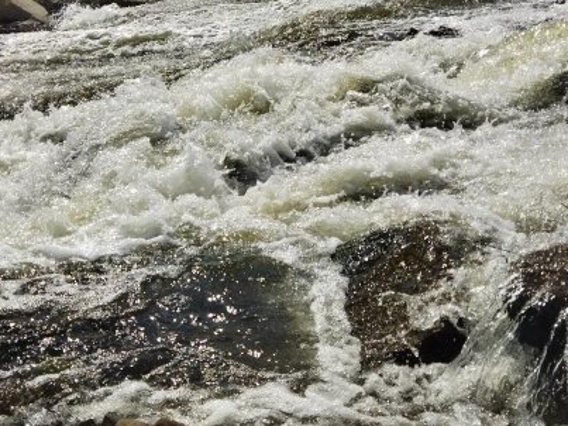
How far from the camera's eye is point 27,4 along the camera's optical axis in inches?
587

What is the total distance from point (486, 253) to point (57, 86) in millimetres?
6740

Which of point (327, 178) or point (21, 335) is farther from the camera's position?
point (327, 178)

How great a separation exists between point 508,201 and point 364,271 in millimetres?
1260

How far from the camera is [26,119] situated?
29.1ft

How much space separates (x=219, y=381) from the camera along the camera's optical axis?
4288mm

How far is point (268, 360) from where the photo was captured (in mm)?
4491

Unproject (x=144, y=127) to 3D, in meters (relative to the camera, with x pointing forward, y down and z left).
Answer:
(7.94, -0.83, 1.36)

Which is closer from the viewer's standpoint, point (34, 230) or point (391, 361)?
point (391, 361)

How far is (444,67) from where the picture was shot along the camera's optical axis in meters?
9.13

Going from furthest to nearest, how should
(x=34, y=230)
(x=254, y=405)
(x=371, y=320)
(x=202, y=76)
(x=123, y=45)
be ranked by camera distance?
(x=123, y=45)
(x=202, y=76)
(x=34, y=230)
(x=371, y=320)
(x=254, y=405)

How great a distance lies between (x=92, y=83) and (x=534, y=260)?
697 centimetres

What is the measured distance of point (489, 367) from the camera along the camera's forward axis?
4.25 metres

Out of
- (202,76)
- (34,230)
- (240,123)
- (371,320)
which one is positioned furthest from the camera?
(202,76)

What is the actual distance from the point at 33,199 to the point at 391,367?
3.70 meters

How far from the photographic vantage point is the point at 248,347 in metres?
4.62

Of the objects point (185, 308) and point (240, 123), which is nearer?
point (185, 308)

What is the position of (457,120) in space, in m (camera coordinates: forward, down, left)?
(7.67, -0.86, -1.61)

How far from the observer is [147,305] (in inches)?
198

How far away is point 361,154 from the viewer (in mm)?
7065

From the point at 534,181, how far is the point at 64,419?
12.3 feet

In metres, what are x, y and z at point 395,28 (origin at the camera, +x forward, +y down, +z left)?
(11.08, -2.51, -1.52)

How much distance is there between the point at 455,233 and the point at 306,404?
1881mm
